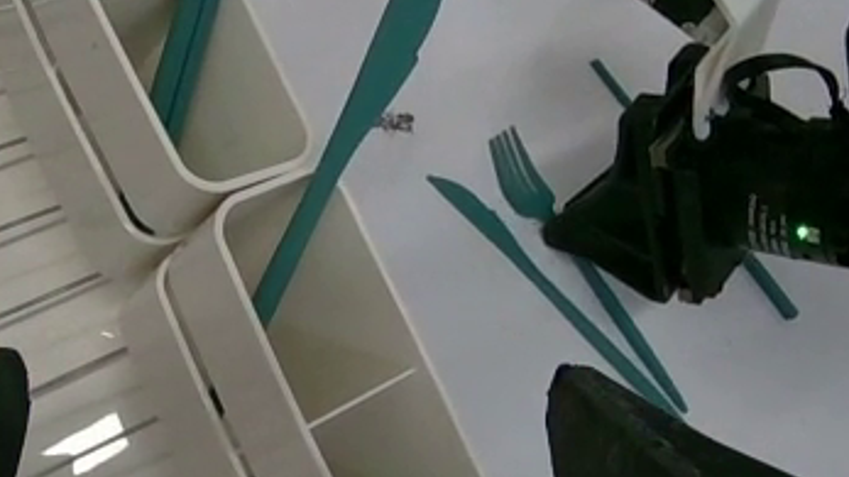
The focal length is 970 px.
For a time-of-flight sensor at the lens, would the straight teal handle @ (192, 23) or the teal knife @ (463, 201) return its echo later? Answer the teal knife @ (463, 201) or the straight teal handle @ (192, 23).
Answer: the teal knife
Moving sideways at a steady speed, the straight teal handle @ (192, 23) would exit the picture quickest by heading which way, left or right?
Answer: left
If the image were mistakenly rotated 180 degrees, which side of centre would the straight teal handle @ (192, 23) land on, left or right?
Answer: right
